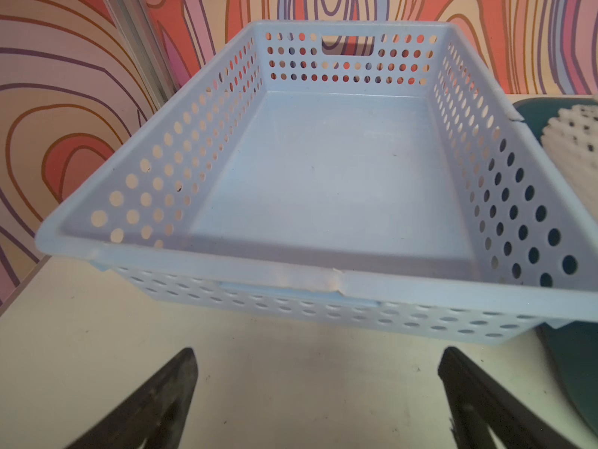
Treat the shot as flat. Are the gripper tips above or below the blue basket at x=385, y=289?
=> The gripper tips appear below the blue basket at x=385, y=289 in the shot.
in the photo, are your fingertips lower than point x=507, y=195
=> Yes.
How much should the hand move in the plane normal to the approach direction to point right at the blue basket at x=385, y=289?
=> In the end effector's frame, pointing the fingers straight at the blue basket at x=385, y=289 calls for a shift of 2.5 centimeters right and 2.3 centimeters up.
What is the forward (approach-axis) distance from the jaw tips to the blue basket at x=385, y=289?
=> Ignoring sideways offset, the blue basket at x=385, y=289 is ahead of the fingertips along the approach axis by 1.2 centimeters.
